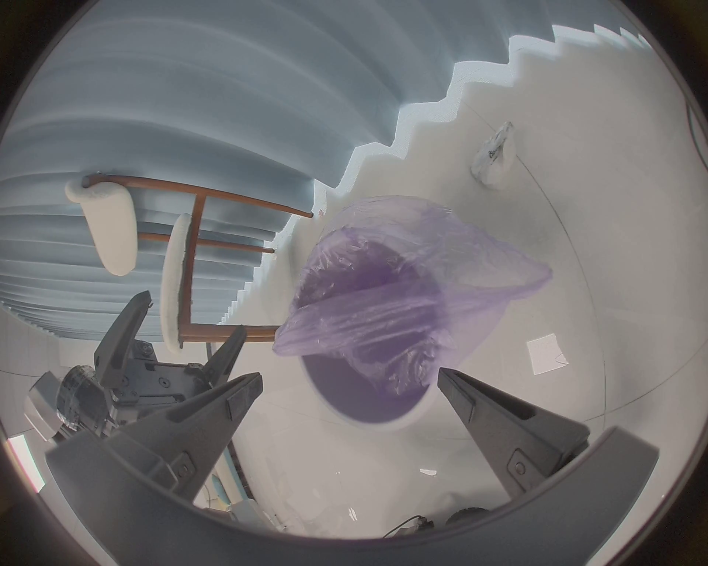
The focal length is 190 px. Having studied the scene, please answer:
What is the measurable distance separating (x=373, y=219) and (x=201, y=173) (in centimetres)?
52.2

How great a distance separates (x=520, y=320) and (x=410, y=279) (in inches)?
10.73

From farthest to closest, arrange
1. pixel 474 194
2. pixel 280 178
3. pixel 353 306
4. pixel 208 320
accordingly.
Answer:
pixel 208 320 > pixel 280 178 > pixel 474 194 > pixel 353 306

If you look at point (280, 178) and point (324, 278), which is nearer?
point (324, 278)

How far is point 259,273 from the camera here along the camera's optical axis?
1.021 meters

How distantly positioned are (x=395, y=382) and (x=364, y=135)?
0.545 metres

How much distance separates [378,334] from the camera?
0.496 ft

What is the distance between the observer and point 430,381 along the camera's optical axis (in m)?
0.138

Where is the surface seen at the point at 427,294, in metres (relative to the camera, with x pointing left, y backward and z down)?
(-0.057, -0.141, 0.008)

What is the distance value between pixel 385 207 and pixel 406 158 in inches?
13.41

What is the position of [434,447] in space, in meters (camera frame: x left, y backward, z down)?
(-0.184, -0.329, 0.372)

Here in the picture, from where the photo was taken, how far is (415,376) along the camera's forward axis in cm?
14.4

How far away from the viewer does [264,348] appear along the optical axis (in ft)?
3.240

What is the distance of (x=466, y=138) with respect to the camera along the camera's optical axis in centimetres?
31.8

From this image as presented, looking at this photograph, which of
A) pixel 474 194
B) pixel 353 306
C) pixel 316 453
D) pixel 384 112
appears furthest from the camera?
pixel 316 453

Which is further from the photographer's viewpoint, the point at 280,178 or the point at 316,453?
the point at 316,453

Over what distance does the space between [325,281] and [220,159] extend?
1.666ft

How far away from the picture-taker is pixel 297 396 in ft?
2.406

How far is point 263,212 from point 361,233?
633 millimetres

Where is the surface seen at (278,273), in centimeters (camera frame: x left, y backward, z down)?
(35.4, -87.1, -4.6)

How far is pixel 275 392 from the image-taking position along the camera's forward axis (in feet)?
2.927

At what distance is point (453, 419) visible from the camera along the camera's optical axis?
31.5 centimetres
